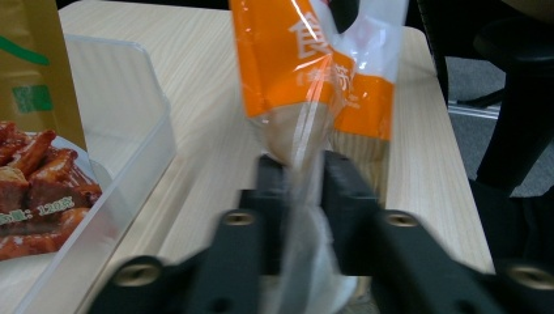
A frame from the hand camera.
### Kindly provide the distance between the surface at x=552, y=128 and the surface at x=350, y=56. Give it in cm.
40.8 cm

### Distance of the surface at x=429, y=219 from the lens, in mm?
213 mm

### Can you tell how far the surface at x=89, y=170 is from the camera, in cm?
16.8 cm

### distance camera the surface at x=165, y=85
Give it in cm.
33.0 cm

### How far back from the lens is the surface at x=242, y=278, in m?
0.052 m

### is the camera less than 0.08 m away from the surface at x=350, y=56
No

